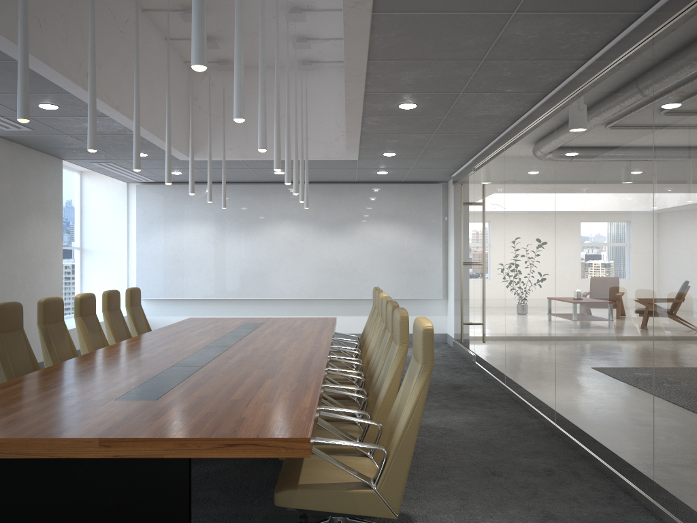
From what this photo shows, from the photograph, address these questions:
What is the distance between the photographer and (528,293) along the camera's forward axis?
714 cm

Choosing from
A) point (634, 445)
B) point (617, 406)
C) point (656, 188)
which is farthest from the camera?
point (617, 406)

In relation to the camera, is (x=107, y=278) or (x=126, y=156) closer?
(x=126, y=156)

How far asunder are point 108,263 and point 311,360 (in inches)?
367

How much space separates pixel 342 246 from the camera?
13011mm

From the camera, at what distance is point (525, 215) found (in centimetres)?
728

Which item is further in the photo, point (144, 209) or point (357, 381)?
point (144, 209)

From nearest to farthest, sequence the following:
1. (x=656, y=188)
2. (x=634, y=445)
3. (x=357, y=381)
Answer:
(x=656, y=188)
(x=634, y=445)
(x=357, y=381)

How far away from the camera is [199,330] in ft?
25.1

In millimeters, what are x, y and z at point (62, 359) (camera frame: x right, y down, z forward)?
(-2905, 1001, 6141)

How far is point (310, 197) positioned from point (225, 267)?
2.36 meters

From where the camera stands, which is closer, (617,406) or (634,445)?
(634,445)

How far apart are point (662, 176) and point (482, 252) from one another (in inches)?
218

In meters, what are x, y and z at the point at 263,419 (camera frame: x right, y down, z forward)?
(-0.46, 0.87, 3.31)

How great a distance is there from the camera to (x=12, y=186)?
8.69 metres

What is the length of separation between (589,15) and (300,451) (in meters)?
3.55

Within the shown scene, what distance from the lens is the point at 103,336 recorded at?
7226 millimetres

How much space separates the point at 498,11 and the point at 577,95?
1791 millimetres

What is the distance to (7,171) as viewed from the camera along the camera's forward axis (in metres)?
8.56

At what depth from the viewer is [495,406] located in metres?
7.37

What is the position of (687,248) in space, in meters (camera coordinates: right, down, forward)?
(2.13, -0.08, 3.79)

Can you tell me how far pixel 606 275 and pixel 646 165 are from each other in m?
1.04

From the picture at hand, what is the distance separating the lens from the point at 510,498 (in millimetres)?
4483
